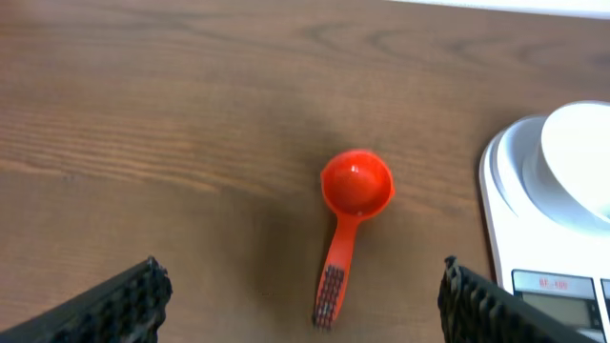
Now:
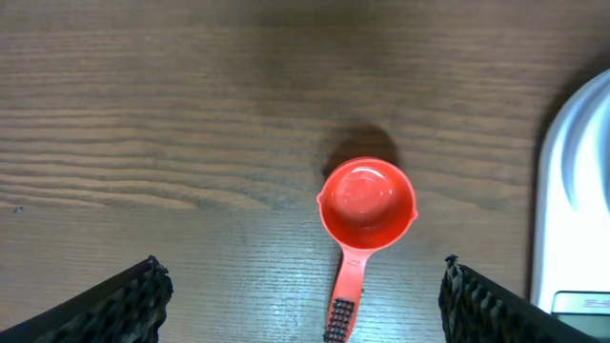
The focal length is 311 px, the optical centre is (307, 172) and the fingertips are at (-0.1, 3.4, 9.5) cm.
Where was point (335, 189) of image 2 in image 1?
[334, 171]
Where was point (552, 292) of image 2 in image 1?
[509, 271]
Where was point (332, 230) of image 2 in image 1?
[330, 200]
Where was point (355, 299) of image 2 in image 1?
[346, 266]
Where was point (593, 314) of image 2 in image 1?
[551, 296]
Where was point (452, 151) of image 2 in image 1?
[417, 171]
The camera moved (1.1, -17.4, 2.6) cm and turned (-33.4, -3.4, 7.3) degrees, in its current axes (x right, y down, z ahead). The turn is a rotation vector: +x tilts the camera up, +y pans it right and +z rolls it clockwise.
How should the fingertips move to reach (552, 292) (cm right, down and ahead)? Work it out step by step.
Match in image 1: (509, 271)
Lens distortion: small
With the camera's turn undone = (509, 271) rotated by (33.4, 3.4, -7.3) degrees = (539, 55)
Shift in y = 55 - 292 = -237 px
Pixels from centre = 55 - 172 = -117 px
Depth = (focal length · move down - pixels from centre · move ahead) / shift = (311 · (-17.4) - (-117) · 2.6) / (-237) = (-5411.4 - (-304.2)) / (-237) = -5107.2 / (-237) = 21.5 cm
Right of the camera ≈ 17.2 cm
Down from the camera ≈ 8.5 cm
From the fingertips = (right, down, depth) - fingertips = (17.2, 8.5, 21.5) - (-0.1, 3.4, 9.5) = (17.3, 5.1, 12.0) cm
If I closed now, would that point be between the fingertips? no
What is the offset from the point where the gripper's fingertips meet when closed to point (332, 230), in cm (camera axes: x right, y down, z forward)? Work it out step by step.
Match in image 1: (330, 200)
Lens distortion: small
With the camera's turn undone = (330, 200) rotated by (33.4, 3.4, -7.3) degrees = (344, 0)
Shift in y = 0 - 230 = -230 px
Pixels from centre = 0 - 172 = -172 px
Depth = (focal length · move down - pixels from centre · move ahead) / shift = (311 · (-17.4) - (-172) · 2.6) / (-230) = (-5411.4 - (-447.2)) / (-230) = -4964.2 / (-230) = 21.6 cm
Right of the camera = (x - centre x) · depth / focal length = (332 - 307) · 21.6 / 311 = 1.7 cm
Down from the camera = (y - centre y) · depth / focal length = (230 - 172) · 21.6 / 311 = 4.0 cm
From the fingertips = (right, down, depth) - fingertips = (1.7, 4.0, 21.6) - (-0.1, 3.4, 9.5) = (1.8, 0.6, 12.1) cm
If I closed now, would that point be between the fingertips? no
